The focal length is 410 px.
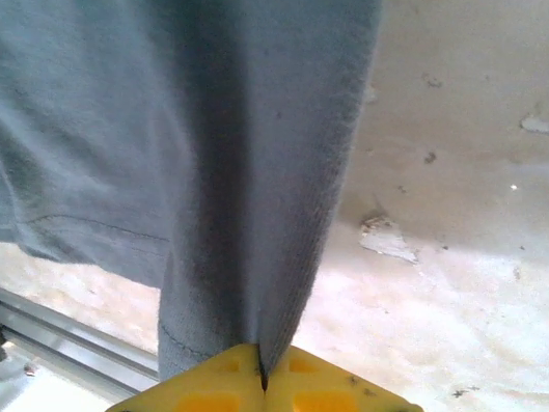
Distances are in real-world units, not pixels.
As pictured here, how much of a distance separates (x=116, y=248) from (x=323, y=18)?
0.123m

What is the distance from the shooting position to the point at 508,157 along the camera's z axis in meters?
0.093

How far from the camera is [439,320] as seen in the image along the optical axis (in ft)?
0.401

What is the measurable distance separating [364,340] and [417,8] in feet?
0.337

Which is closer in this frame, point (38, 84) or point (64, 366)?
point (38, 84)

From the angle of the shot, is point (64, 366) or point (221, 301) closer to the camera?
point (221, 301)

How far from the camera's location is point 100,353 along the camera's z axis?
0.239m

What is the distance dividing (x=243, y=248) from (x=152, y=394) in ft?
0.207

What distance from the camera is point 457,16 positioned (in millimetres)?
85

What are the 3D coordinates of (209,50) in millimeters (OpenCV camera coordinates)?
(-17, -41, 108)

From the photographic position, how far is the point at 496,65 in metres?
0.086

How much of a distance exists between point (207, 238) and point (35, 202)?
0.093 meters

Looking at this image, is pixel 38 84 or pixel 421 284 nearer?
pixel 421 284

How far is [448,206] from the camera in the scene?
4.11 inches

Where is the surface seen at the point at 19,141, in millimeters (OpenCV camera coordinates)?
(-102, -26, 159)

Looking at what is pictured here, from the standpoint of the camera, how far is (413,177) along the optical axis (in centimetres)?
10.5

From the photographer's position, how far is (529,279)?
0.104m
